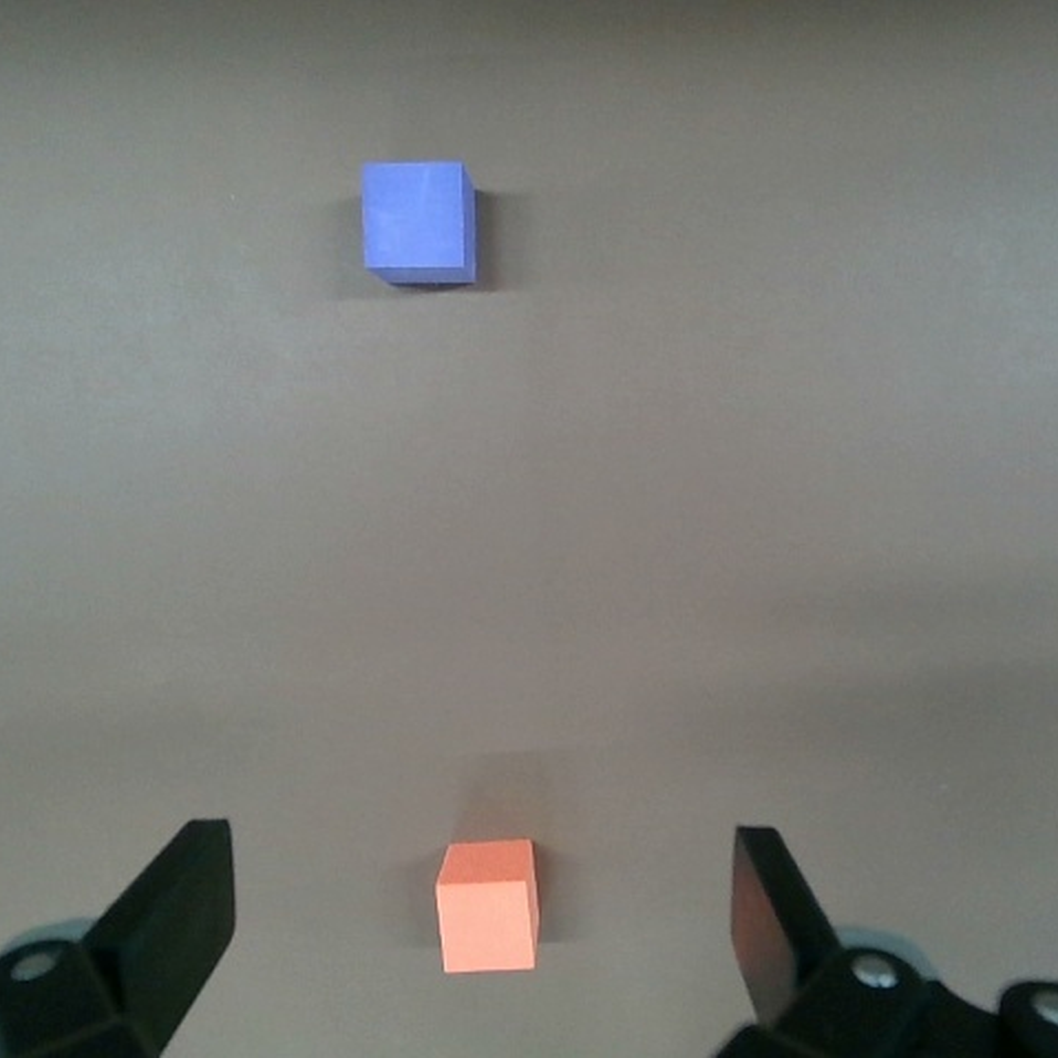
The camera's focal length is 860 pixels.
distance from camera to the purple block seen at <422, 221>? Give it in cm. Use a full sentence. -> From the viewpoint of this photo, the purple block seen at <422, 221> is 50.2 centimetres away.
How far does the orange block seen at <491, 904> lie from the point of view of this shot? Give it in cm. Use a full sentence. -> In this image, the depth of the orange block seen at <491, 904> is roughly 56.4 centimetres.
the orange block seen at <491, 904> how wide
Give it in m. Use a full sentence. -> A gripper closing on the orange block seen at <491, 904> needs an opening of about 0.067 metres.
